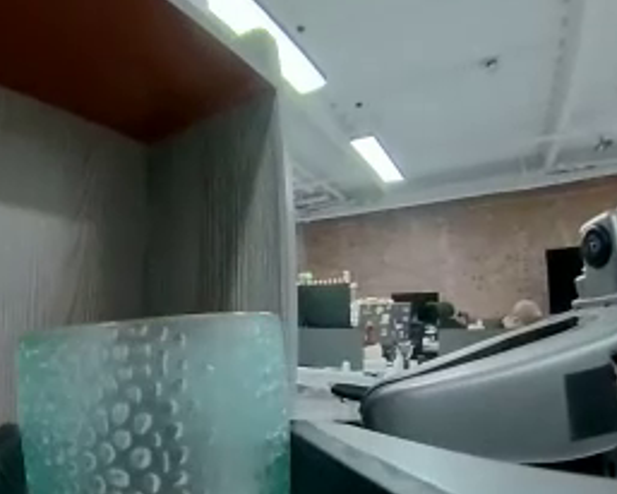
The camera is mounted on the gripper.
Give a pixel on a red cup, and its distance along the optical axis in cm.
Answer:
I can't tell, because I don't see any red cup.
Which one is deeper in the image, the cup located at (157, 492) or point (236, 296)?
Answer:
point (236, 296)
